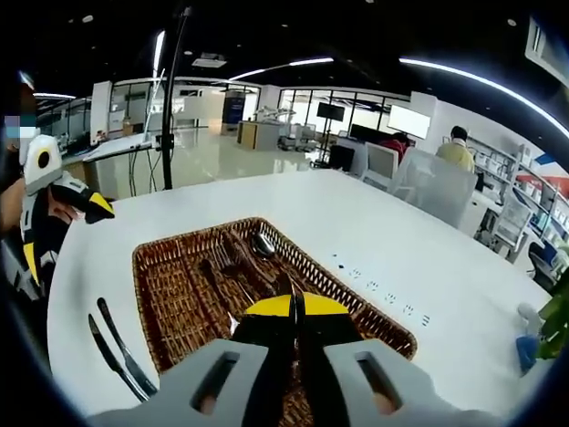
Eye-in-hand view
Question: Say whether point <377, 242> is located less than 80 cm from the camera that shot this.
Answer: yes

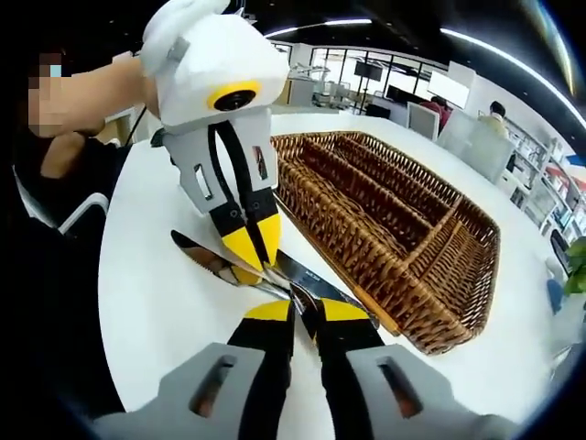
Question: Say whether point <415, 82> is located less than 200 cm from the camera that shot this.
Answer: no

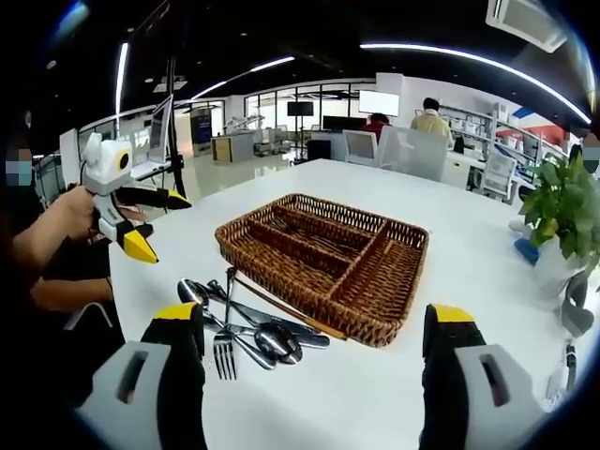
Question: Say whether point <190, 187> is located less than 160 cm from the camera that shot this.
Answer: no

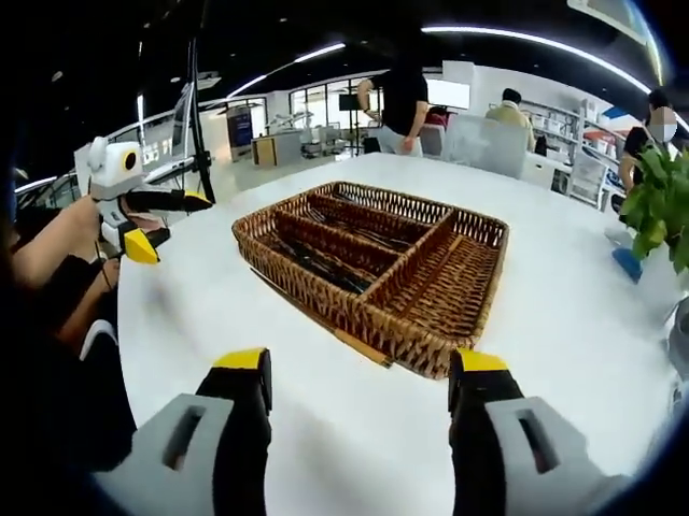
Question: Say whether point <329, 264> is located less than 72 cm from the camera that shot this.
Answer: yes

